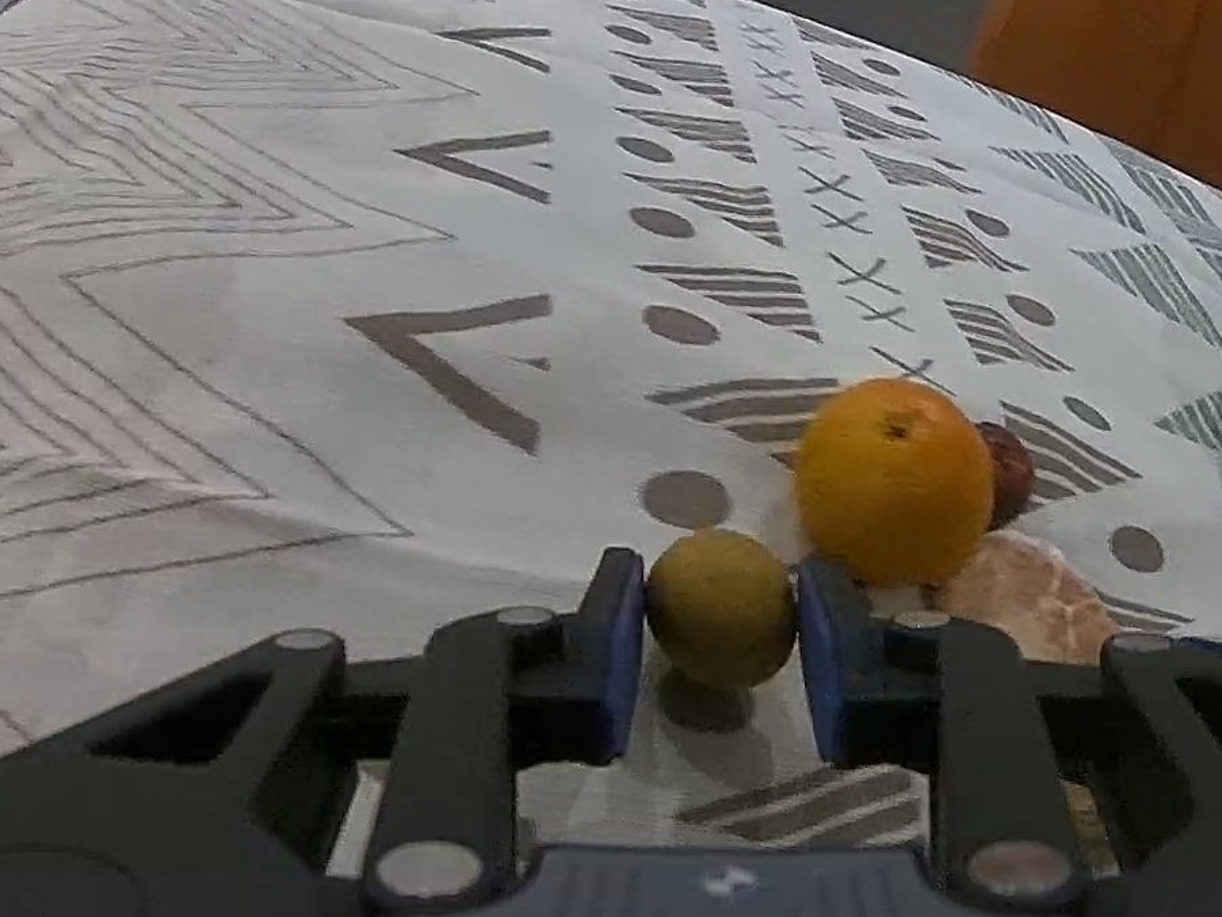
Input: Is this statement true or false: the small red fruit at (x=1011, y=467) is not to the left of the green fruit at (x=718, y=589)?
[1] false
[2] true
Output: [2]
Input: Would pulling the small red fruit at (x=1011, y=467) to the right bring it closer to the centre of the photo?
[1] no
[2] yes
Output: [1]
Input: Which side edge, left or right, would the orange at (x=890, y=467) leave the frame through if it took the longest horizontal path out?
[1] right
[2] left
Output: [2]
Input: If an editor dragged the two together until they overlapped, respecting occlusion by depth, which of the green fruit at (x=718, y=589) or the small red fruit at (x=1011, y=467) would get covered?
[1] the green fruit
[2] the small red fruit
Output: [2]
